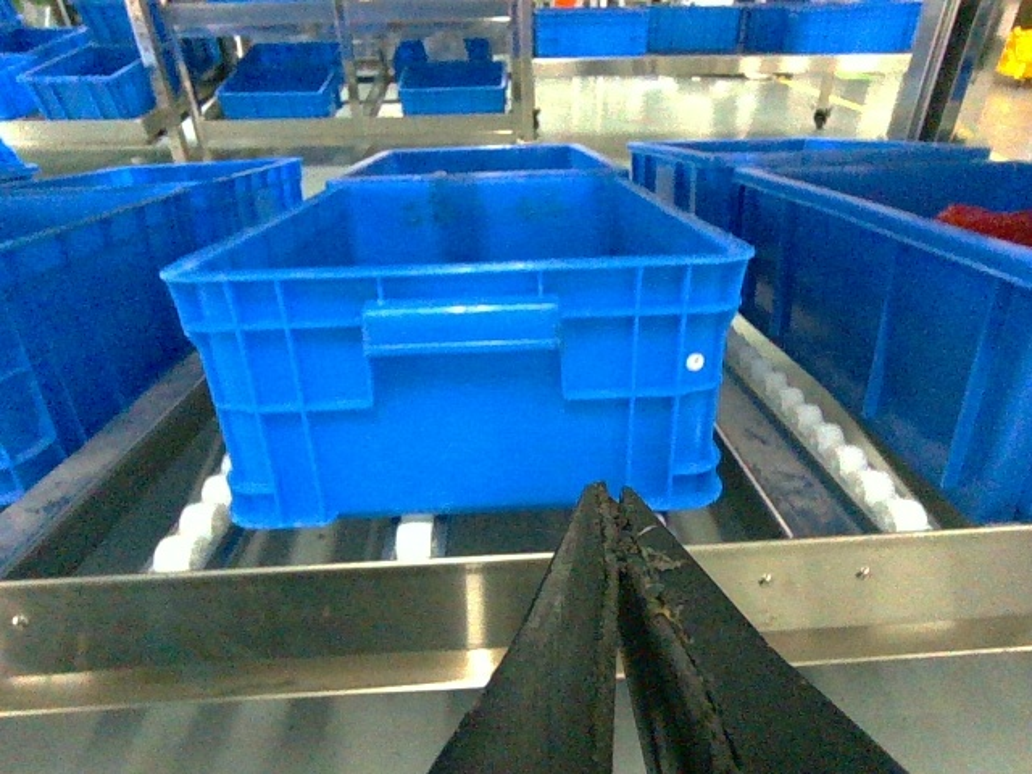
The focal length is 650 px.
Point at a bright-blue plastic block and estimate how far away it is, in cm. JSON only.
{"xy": [463, 342], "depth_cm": 33.1}
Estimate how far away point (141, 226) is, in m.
0.619
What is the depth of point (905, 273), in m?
0.438
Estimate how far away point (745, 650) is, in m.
0.068
